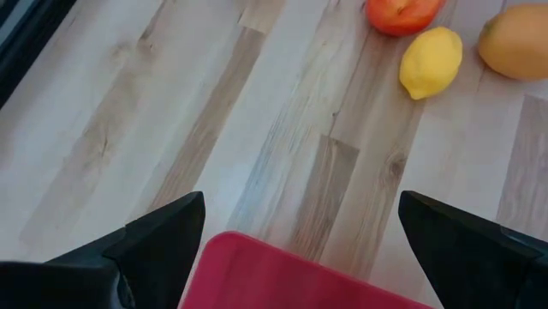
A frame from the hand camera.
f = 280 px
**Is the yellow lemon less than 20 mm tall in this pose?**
No

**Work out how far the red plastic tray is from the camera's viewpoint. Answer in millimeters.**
About 244 mm

